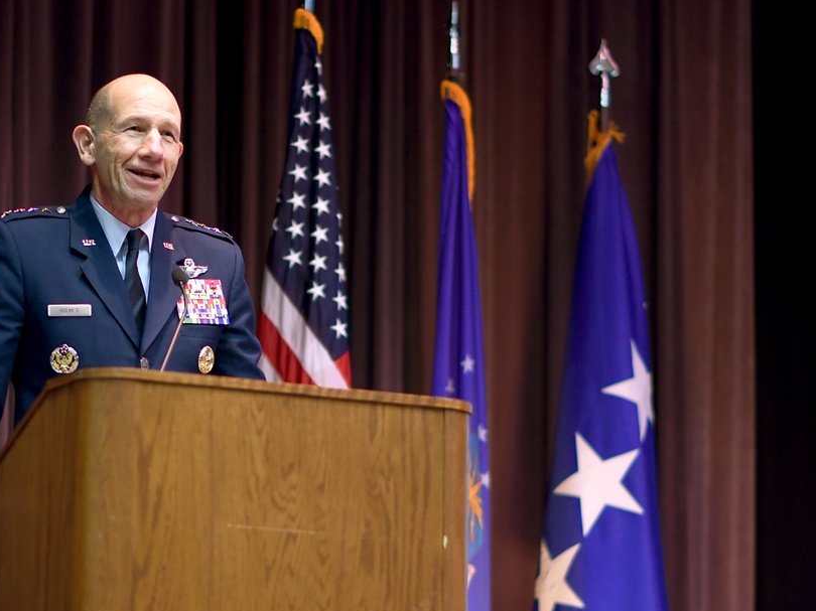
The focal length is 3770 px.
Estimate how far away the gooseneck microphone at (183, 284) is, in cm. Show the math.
Opposite edges: (177, 265), (165, 370)
Real size across the view ≈ 15.1 cm
Size in the image = sqrt((177 - 165)^2 + (370 - 265)^2) = 106 px
Distance = focal length * real size / size in the image = 3770 * 15.1 / 106 = 537.0 cm
